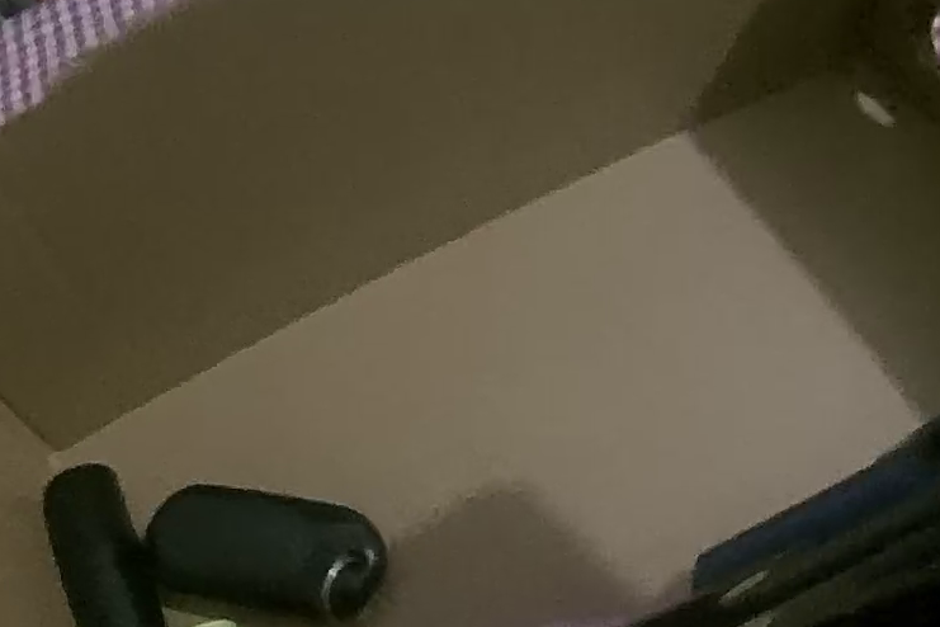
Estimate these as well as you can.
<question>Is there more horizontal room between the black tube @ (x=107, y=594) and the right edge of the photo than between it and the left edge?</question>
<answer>yes</answer>
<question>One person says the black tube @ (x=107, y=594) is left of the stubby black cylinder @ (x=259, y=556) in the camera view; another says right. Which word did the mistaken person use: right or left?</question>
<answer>right</answer>
